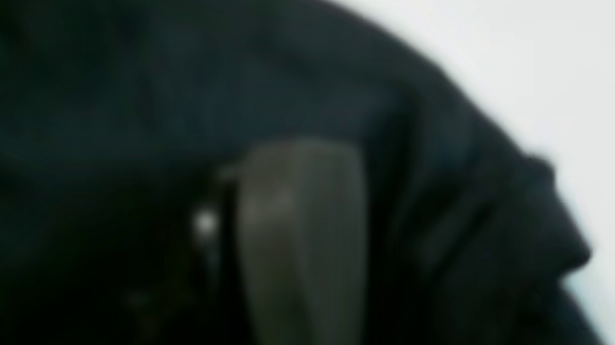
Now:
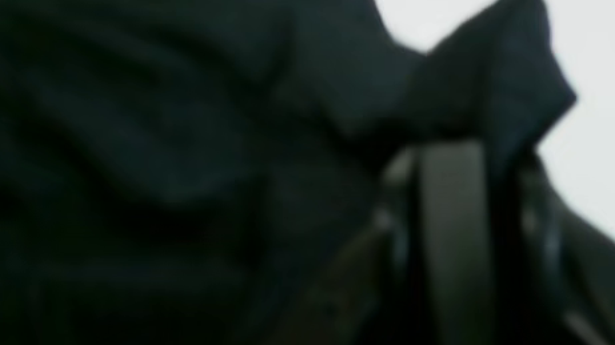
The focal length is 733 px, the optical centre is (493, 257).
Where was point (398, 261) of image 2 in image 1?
on the gripper
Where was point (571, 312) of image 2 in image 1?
on the gripper
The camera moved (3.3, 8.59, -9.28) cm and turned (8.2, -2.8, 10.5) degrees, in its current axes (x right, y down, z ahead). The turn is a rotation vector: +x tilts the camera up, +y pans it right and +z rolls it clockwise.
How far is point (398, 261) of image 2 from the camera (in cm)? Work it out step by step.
Same point in image 1: it moves with the camera, so can't triangulate
Depth by eye ≈ 9.8 cm
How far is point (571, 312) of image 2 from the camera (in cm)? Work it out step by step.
Same point in image 1: it moves with the camera, so can't triangulate
Depth by eye ≈ 8.7 cm
